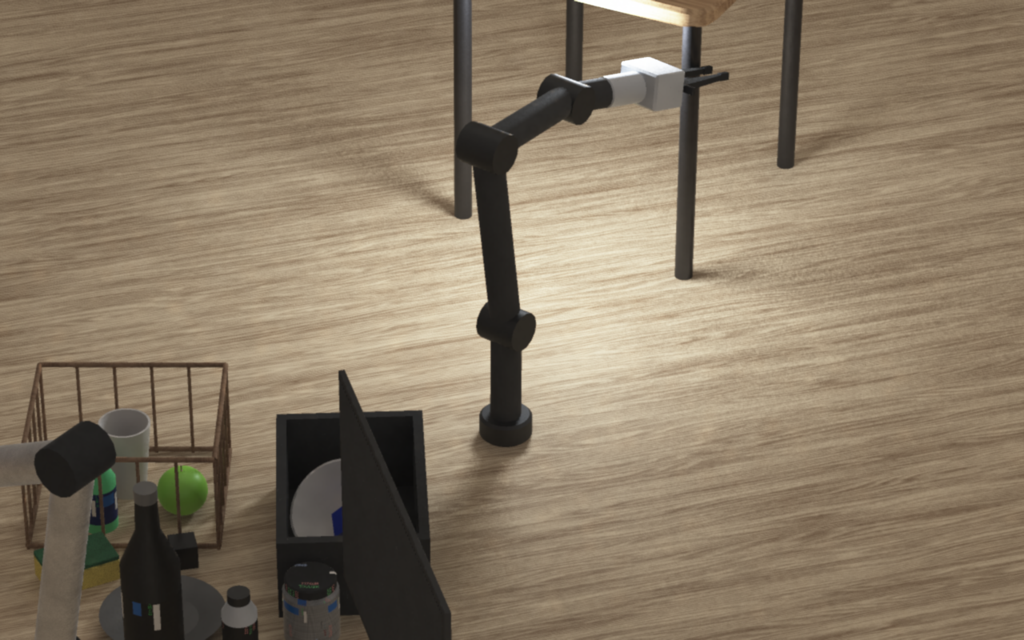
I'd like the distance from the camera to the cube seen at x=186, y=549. The depth is 472 centimeters.
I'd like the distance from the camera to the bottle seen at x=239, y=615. The depth is 453 centimeters.
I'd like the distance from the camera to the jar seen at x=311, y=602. The depth is 454 centimeters.
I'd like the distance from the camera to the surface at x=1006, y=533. The depth is 481 centimeters.
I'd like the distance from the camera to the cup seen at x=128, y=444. The depth is 481 centimeters.
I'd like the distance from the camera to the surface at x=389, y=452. The depth is 486 centimeters.
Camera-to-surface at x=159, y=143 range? Depth: 570 centimeters.
